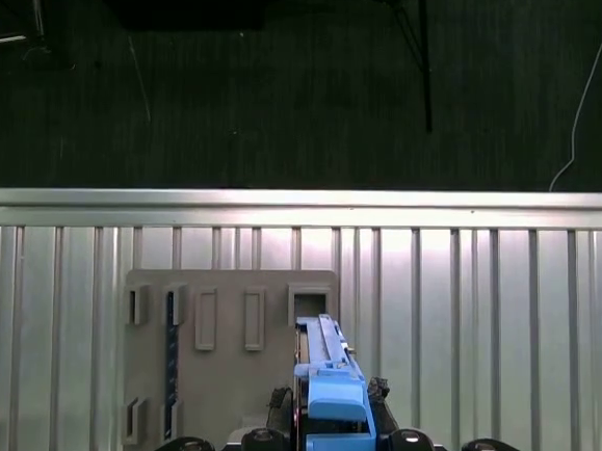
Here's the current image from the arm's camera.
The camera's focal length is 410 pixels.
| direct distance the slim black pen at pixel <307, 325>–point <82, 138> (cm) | not in frame |
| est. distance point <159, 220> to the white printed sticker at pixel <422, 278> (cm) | not in frame |
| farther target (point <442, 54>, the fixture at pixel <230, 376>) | point <442, 54> |
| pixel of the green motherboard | can't see any green motherboard |
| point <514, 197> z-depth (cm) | 40.6 |
